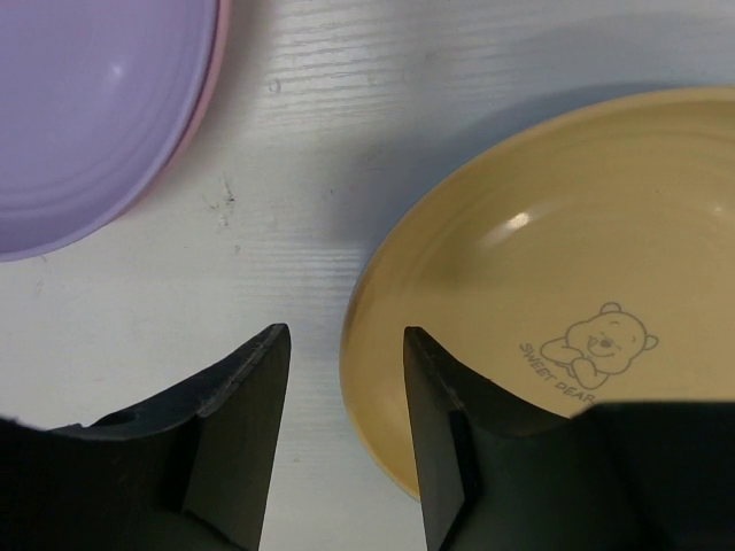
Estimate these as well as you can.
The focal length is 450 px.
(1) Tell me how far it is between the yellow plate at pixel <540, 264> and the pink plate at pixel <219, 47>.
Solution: about 12.9 cm
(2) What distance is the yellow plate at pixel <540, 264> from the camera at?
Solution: about 16.5 cm
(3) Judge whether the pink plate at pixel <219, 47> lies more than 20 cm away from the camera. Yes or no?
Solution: no
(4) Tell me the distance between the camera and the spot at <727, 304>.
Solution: about 16.1 cm
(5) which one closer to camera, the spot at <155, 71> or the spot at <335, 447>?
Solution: the spot at <155, 71>
